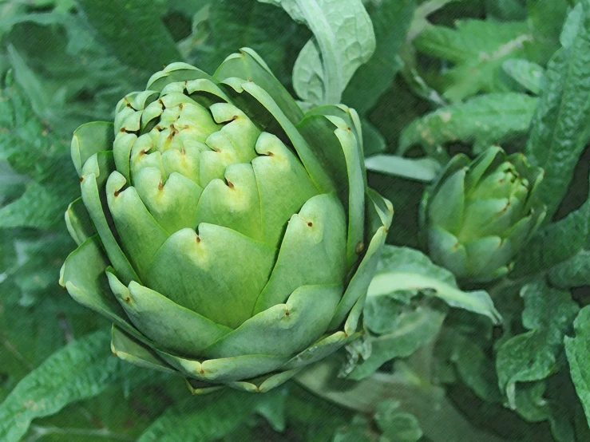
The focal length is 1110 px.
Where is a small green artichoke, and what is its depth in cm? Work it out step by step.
Position in the image: (225, 227)
Opposite edges: (153, 76), (295, 373)
Size in pixels = √((295 - 153)² + (373 - 76)²) = 329 px
Physical size ≈ 11.1 cm
Distance = focal length · physical size / size in pixels = 1110 · 11.1 / 329 = 37.4 cm
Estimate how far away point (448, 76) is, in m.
0.493
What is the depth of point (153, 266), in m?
0.371
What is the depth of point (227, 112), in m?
0.381
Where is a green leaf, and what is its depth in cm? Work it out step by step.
Position in the image: (471, 123)
Opposite edges: (399, 139), (535, 107)
Size in pixels = √((535 - 399)² + (139 - 107)²) = 140 px
Physical size ≈ 5.8 cm
Distance = focal length · physical size / size in pixels = 1110 · 5.8 / 140 = 46.0 cm
